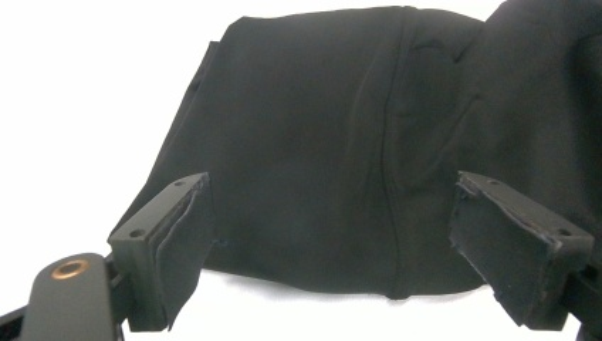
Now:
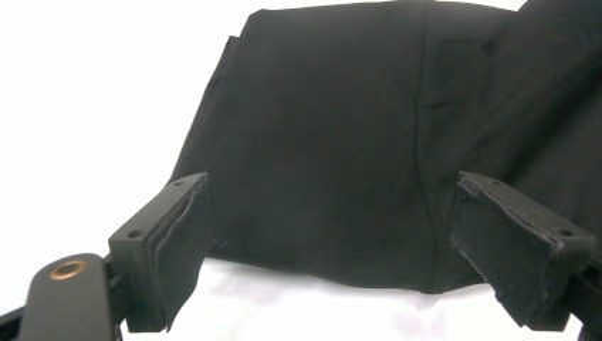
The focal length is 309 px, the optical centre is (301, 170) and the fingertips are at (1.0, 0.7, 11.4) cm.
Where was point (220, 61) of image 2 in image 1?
[200, 66]
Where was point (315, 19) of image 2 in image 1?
[297, 25]
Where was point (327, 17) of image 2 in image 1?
[308, 23]
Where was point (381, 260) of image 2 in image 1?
[356, 264]
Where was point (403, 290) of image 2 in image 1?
[372, 296]
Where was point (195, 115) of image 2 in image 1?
[176, 122]
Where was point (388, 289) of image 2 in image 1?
[359, 294]
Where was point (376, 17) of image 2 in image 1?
[356, 24]
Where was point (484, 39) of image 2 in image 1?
[455, 45]
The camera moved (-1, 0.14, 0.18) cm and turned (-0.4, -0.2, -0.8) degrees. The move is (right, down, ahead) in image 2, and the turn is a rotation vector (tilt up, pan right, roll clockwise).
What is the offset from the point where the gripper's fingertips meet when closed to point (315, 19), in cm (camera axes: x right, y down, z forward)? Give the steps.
Match in image 1: (297, 25)
Lens distortion: small
Without the rotation = (297, 25) rotated by (0.4, 0.2, 0.8) degrees = (300, 22)
Parallax in x = 300 − 315 = -15 px
Pixels from centre = 300 − 301 = -1 px
Depth = (focal length × move right − pixels from centre × move ahead) / parallax = (309 × (-1) − (-1) × 0.18) / (-15) = (-309 − (-0.18)) / (-15) = -308.82 / (-15) = 20.6 cm
Right of the camera = (x − centre x) × depth / focal length = (315 − 301) × 20.6 / 309 = 0.9 cm
Down from the camera = (y − centre y) × depth / focal length = (19 − 170) × 20.6 / 309 = -10.1 cm
Offset = (right, down, depth) − fingertips = (0.9, -10.1, 20.6) − (1.0, 0.7, 11.4) = (-0.1, -10.8, 9.2) cm
Is that point where the fingertips would close? no
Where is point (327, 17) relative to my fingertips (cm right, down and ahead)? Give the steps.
Match in image 1: (308, 23)
Lens distortion: small
Without the rotation = (308, 23) rotated by (0.4, 0.2, 0.8) degrees = (311, 20)
Parallax in x = 311 − 327 = -16 px
Pixels from centre = 311 − 301 = 10 px
Depth = (focal length × move right − pixels from centre × move ahead) / parallax = (309 × (-1) − 10 × 0.18) / (-16) = (-309 − 1.8) / (-16) = -310.8 / (-16) = 19.4 cm
Right of the camera = (x − centre x) × depth / focal length = (327 − 301) × 19.4 / 309 = 1.6 cm
Down from the camera = (y − centre y) × depth / focal length = (17 − 170) × 19.4 / 309 = -9.6 cm
Offset = (right, down, depth) − fingertips = (1.6, -9.6, 19.4) − (1.0, 0.7, 11.4) = (0.6, -10.3, 8.0) cm
Is that point where the fingertips would close? no
